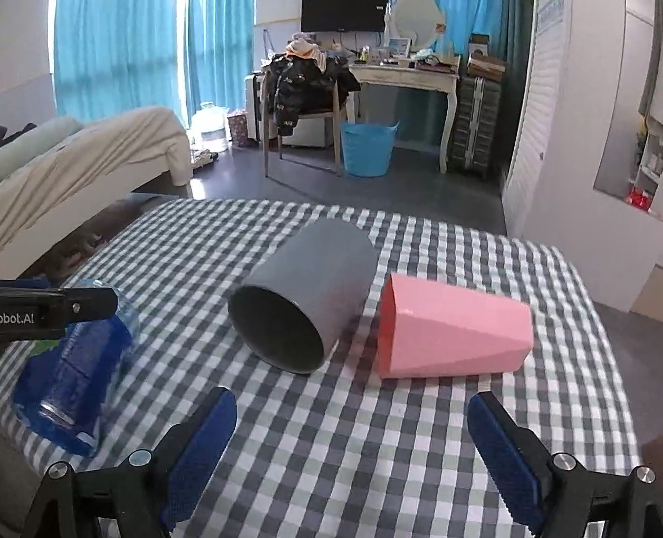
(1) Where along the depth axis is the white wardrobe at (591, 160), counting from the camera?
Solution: Approximately 0.77 m.
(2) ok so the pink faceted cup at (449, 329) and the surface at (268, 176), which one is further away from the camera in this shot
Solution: The surface at (268, 176).
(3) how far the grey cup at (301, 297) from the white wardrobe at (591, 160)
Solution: Approximately 1.10 m.
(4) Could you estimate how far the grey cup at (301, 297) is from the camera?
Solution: Approximately 0.17 m.
